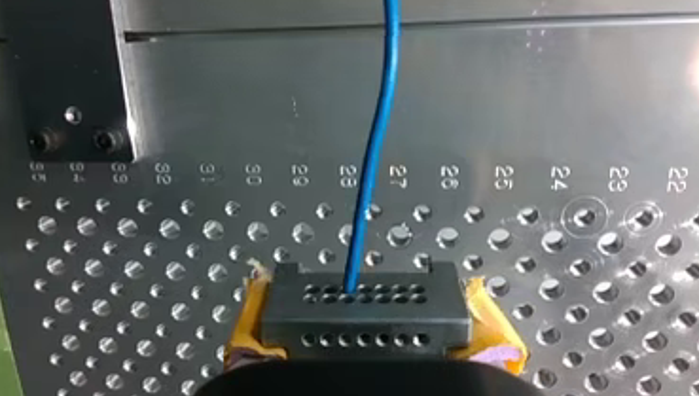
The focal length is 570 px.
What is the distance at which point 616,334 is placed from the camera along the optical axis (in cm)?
22.3

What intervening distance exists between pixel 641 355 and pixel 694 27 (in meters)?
0.123

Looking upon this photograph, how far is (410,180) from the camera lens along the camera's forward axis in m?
0.223

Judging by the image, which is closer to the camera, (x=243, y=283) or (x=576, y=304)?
(x=576, y=304)

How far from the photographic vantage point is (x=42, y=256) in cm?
26.7

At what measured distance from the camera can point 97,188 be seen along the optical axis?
0.251 metres

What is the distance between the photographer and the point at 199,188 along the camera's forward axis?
0.793 ft

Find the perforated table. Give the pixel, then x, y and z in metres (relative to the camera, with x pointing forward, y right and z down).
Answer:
[614,288], at (0.218, 0.102, 0.035)

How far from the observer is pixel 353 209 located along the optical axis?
231 mm

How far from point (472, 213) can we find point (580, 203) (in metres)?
0.039

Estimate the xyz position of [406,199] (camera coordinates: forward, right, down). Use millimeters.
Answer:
(225, 23, 1)

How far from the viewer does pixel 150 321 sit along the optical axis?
0.265 m

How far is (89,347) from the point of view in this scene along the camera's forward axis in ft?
0.905

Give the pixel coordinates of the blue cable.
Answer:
(374, 137)

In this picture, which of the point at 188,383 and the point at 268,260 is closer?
the point at 268,260

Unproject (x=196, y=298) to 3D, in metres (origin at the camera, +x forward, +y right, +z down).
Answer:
(0.257, -0.069, 0.045)

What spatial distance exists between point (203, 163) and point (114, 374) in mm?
120

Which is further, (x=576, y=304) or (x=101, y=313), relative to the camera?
(x=101, y=313)
